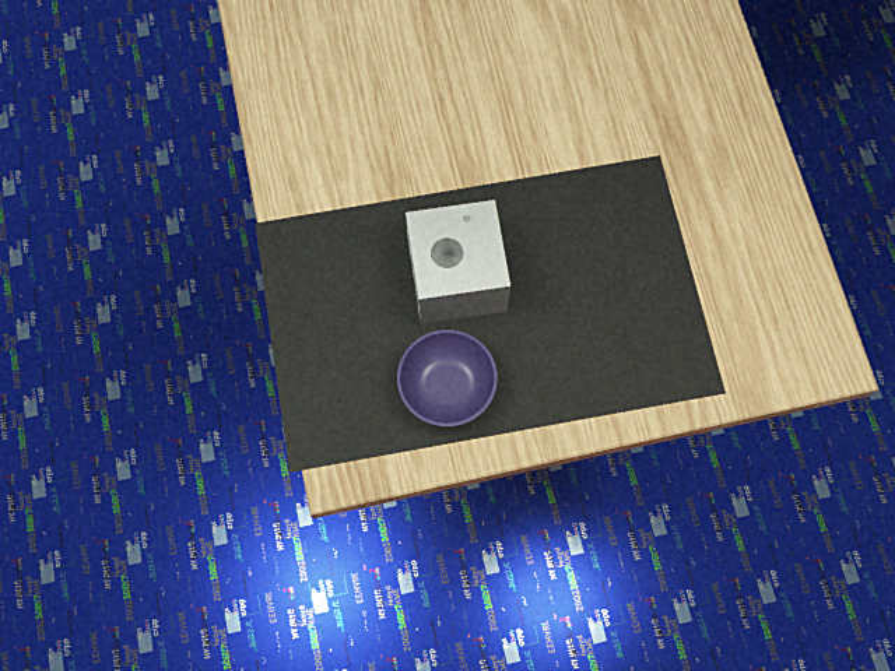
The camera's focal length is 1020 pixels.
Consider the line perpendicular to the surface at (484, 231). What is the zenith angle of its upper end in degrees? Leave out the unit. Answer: 0
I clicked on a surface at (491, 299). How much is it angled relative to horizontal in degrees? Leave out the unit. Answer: 90
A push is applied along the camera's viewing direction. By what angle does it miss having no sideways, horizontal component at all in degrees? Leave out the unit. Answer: 18
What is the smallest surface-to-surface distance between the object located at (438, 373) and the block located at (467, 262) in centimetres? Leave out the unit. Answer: 1.9
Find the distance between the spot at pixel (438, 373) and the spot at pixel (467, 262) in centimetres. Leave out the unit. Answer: 11.8
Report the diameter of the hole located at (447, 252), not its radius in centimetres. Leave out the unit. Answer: 3.2
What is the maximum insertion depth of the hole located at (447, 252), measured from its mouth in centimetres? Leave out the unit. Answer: 4.3
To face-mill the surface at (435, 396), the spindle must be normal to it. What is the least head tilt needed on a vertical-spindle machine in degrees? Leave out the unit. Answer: 1
